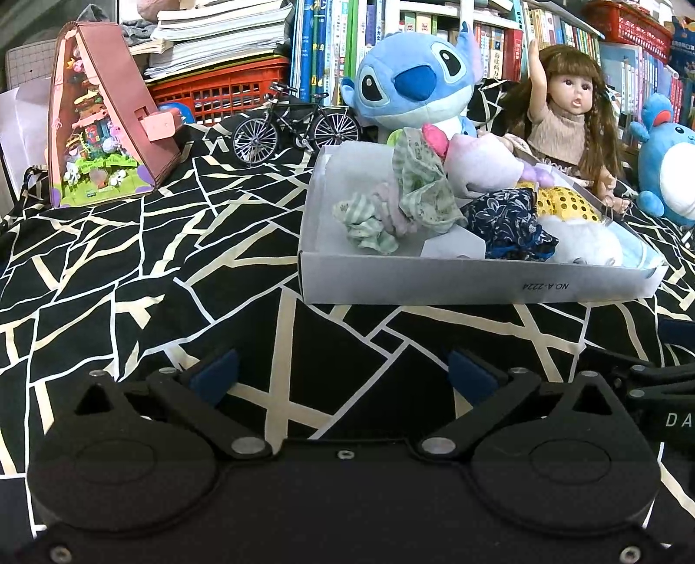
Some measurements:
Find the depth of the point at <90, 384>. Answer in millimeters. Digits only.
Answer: 67
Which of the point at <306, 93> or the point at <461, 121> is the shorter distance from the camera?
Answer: point at <461, 121>
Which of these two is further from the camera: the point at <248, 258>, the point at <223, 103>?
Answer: point at <223, 103>
